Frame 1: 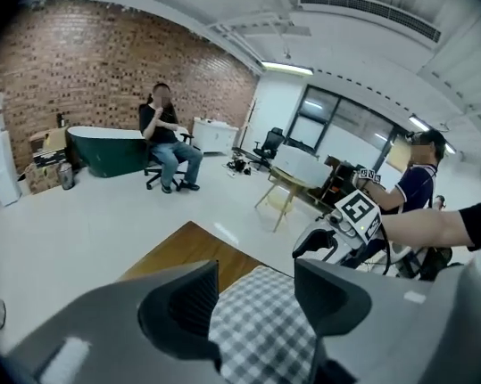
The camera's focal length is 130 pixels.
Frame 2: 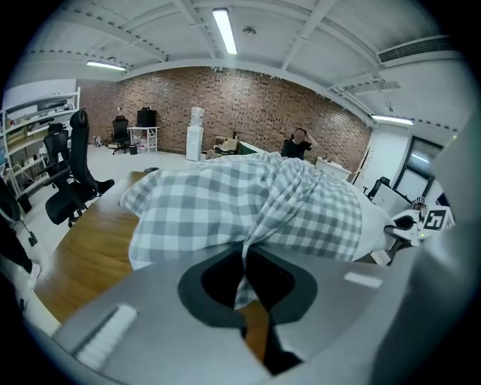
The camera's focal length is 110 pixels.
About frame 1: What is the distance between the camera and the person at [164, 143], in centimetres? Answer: 161 centimetres
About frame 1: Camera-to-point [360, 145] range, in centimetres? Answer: 308 centimetres
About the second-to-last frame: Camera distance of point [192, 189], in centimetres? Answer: 204 centimetres
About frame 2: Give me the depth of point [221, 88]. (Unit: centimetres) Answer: 247 centimetres
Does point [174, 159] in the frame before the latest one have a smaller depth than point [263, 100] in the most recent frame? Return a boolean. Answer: True
